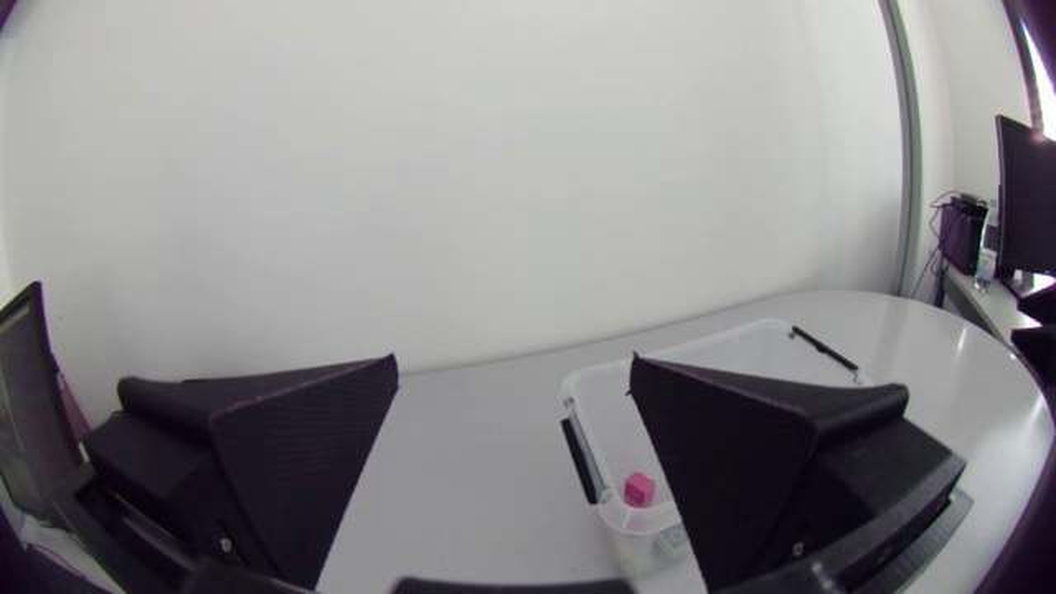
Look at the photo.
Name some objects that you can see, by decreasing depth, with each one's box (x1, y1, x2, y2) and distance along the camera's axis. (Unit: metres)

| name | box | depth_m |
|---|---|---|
| clear plastic storage box | [561, 318, 871, 579] | 0.369 |
| pink cube | [624, 472, 655, 508] | 0.352 |

